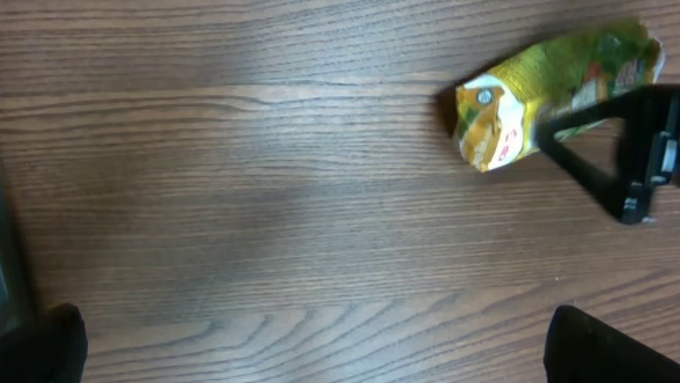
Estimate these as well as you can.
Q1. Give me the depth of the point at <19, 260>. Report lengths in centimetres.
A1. 27.2 cm, roughly.

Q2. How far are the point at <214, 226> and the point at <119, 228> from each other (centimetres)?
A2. Roughly 6.2 cm.

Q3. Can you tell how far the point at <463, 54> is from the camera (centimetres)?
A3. 31.1 cm.

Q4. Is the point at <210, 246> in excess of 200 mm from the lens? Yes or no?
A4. Yes.

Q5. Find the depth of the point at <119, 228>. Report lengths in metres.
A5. Roughly 0.283 m.

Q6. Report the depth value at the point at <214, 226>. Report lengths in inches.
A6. 11.6 in, roughly.

